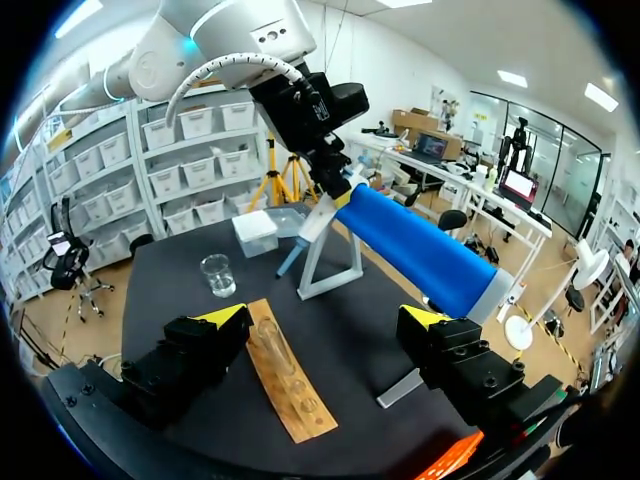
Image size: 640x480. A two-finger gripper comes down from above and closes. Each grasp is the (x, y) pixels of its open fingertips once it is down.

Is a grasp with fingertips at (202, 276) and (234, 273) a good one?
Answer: Yes

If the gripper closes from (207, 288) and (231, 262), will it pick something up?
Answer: Yes

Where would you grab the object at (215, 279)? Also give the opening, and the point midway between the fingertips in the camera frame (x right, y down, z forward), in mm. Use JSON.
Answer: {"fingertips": [[202, 281], [235, 267]], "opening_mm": 85, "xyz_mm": [-236, 92, 425]}

